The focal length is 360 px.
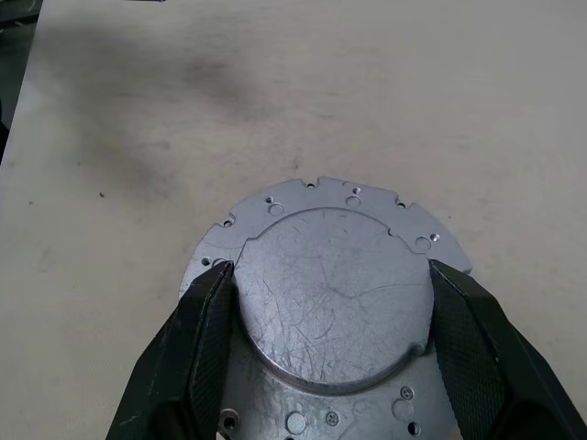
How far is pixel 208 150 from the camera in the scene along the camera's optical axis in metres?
0.20

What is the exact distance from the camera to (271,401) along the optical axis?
8.4 centimetres

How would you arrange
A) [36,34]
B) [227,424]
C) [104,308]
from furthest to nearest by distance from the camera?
[36,34]
[104,308]
[227,424]

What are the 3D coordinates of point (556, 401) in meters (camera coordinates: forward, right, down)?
(0.060, 0.046, 0.031)

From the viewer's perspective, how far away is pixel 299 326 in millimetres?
90

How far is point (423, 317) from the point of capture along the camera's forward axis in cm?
9.1

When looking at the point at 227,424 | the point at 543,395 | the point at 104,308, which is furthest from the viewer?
the point at 104,308

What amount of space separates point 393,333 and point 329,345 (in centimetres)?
1.6

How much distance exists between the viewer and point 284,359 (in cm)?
8.6

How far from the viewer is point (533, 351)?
0.224 feet

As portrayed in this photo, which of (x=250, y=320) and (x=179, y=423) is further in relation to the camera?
(x=250, y=320)

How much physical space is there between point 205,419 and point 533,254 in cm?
14.4

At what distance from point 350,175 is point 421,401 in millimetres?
117

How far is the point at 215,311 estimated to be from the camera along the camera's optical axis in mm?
81

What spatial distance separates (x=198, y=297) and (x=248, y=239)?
0.096 feet

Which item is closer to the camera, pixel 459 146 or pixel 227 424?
pixel 227 424

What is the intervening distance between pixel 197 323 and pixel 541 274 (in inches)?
5.45

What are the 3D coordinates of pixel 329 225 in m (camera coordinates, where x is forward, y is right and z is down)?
(0.107, 0.012, 0.002)

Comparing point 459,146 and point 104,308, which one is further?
point 459,146

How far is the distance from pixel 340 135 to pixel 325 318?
13.1 cm

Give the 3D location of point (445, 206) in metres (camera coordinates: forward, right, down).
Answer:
(0.165, 0.072, -0.005)

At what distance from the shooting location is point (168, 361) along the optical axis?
0.07m

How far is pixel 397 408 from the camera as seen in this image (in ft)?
0.27
